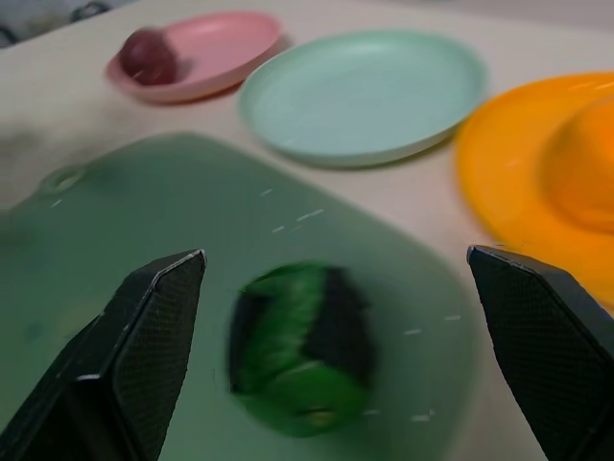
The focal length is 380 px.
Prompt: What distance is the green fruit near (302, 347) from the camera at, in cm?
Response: Approximately 11.9 cm.

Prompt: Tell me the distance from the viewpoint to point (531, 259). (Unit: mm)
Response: About 81 mm from the camera.

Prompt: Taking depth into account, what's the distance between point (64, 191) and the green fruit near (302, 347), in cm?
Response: About 26.2 cm apart.

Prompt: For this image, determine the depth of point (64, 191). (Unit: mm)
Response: Approximately 292 mm.

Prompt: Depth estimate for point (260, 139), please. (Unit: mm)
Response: Somewhere near 285 mm.

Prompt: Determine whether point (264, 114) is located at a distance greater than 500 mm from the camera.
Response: no

